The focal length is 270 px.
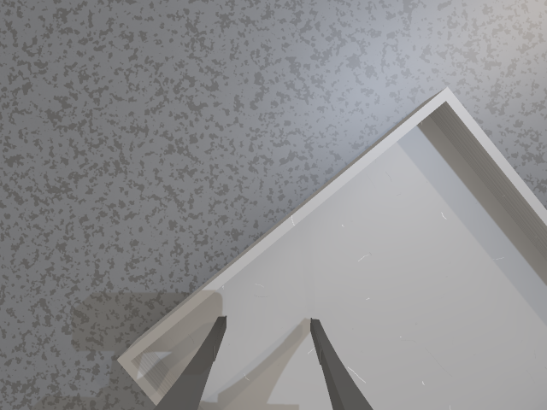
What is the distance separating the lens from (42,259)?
5.94 inches

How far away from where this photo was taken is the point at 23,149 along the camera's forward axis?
5.88 inches

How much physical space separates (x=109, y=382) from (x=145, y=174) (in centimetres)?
12.0

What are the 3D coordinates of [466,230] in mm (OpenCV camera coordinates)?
(106, 14, 148)

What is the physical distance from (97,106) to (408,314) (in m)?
0.207

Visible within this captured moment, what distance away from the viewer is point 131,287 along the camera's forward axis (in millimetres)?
151

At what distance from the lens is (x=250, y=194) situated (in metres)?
0.150

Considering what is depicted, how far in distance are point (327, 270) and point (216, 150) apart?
9.1cm

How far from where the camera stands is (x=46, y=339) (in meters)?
0.152

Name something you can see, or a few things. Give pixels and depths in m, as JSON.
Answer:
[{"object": "tray", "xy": [380, 286], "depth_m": 0.149}]

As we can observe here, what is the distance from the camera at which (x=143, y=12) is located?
0.148 metres

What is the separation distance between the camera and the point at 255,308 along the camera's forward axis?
0.149 metres

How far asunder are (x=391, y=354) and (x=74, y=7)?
0.852ft

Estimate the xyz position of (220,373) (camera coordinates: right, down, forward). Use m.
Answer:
(-0.030, 0.094, 0.150)

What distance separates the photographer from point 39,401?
0.502 ft
